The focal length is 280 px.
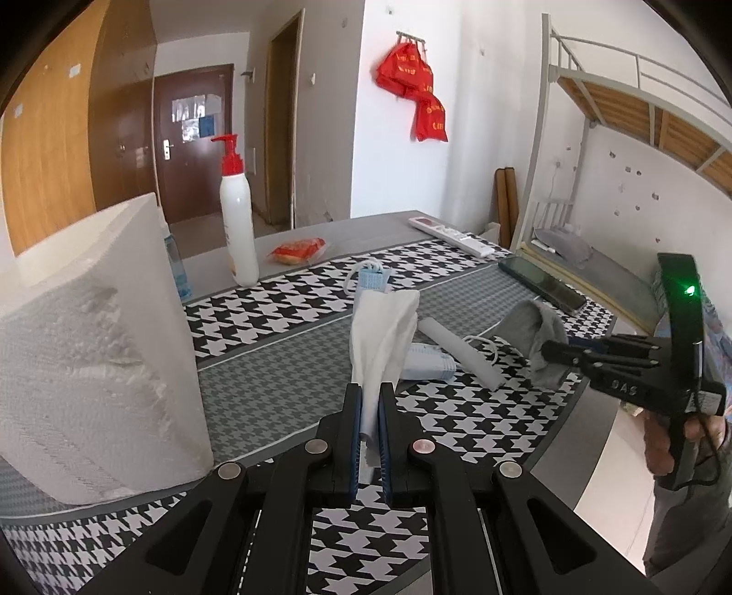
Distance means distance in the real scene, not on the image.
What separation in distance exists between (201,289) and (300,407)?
24.2 cm

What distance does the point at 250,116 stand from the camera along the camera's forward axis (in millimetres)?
2394

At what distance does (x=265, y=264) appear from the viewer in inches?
15.72

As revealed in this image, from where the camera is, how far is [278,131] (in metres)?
2.104

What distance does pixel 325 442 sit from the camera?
75 mm

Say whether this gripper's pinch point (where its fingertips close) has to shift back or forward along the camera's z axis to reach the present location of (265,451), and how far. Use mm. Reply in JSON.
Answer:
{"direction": "forward", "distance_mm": 48}

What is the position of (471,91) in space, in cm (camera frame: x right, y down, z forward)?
(68.6, -150.9, 132.0)

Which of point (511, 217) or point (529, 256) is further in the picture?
point (511, 217)

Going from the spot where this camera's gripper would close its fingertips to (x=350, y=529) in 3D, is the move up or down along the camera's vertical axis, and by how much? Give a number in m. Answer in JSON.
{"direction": "down", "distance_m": 0.096}

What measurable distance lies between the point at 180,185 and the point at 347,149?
2.729m

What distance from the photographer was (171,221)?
279.1cm

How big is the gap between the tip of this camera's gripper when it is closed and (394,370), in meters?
0.017

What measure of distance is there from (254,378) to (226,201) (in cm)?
20.5

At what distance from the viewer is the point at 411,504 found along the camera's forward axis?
2.53 inches

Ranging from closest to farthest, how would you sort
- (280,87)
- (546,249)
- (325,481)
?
(325,481) → (546,249) → (280,87)

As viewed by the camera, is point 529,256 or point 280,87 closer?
point 529,256

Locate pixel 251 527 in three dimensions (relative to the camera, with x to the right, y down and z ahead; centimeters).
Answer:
(-3.0, 5.4, 5.3)

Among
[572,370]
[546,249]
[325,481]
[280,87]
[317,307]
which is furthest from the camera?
[280,87]

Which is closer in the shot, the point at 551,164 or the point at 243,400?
the point at 243,400

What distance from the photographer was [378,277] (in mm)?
222

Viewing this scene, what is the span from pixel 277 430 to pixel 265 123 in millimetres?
2770

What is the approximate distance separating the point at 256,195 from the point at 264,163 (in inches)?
23.23

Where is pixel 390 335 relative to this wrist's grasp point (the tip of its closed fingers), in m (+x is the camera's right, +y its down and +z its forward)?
(0.011, -0.026, 0.007)

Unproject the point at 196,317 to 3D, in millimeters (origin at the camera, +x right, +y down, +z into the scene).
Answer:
(-206, -2, 293)

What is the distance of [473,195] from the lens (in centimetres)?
188.9

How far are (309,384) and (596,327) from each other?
410mm

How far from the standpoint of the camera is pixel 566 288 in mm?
391
